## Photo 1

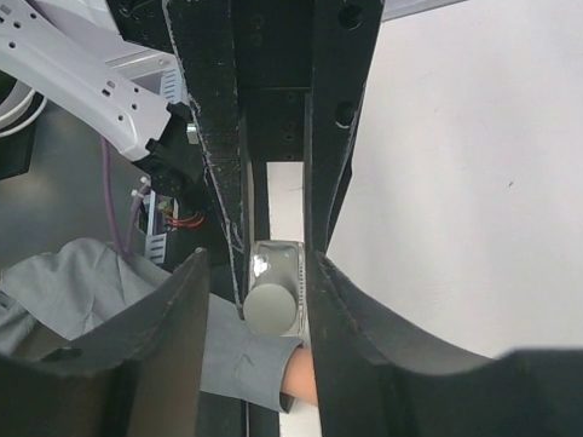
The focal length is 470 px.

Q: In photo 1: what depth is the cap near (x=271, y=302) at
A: 16.4 centimetres
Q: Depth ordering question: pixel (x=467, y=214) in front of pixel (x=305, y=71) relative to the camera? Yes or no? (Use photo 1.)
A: no
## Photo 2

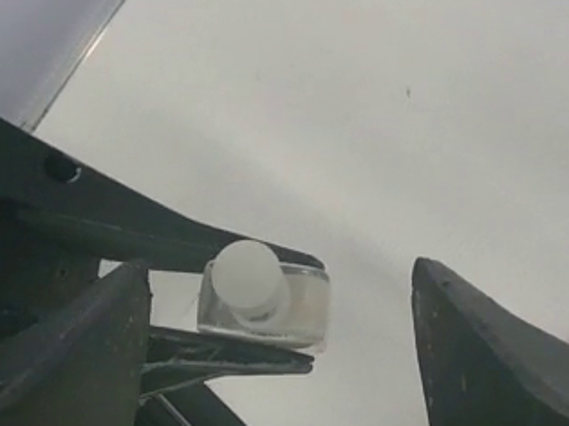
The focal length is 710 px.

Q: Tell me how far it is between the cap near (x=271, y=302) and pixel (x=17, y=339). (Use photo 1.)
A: 52.6 centimetres
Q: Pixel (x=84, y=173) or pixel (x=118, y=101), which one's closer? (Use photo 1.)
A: pixel (x=118, y=101)
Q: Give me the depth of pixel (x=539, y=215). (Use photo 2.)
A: 47.5 centimetres
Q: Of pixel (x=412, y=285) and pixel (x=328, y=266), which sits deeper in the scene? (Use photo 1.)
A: pixel (x=412, y=285)
